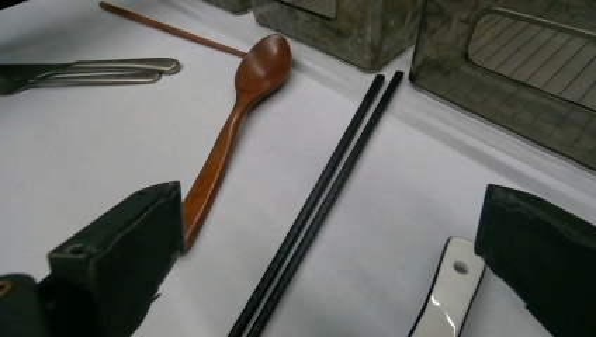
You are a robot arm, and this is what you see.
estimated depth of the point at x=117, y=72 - 10.8 in
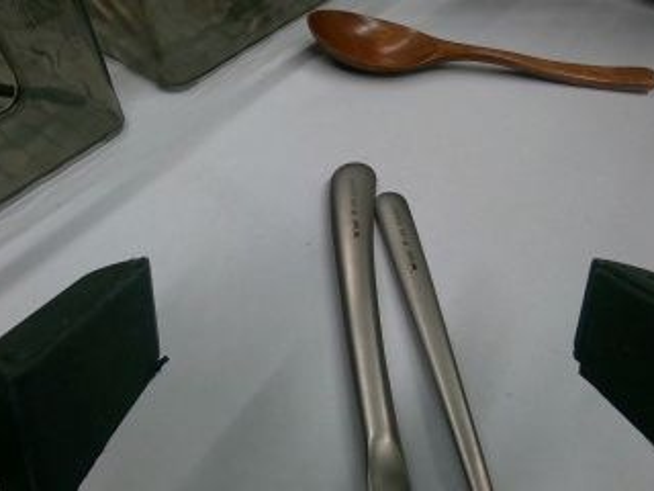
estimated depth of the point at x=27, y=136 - 6.1 in
